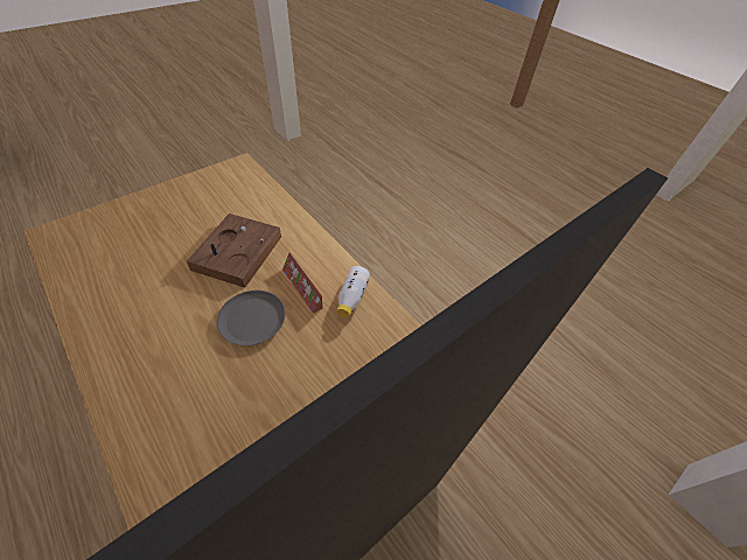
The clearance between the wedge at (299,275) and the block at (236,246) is 2.1 in.
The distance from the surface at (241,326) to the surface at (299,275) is 6.6 in.
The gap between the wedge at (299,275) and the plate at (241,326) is 1.9 in.
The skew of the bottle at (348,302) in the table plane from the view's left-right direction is 73 degrees.
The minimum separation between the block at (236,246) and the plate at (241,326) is 0.9 in.
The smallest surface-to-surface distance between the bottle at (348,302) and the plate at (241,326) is 4.4 in.
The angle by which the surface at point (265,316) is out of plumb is 90 degrees.
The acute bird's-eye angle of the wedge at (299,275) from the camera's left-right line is 55 degrees.
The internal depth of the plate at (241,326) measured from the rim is 0.4 in.
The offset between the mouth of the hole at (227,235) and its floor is 0.4 in.
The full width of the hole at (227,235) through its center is 1.8 in.
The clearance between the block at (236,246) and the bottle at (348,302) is 8.5 in.
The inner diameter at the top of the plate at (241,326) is 5.5 in.
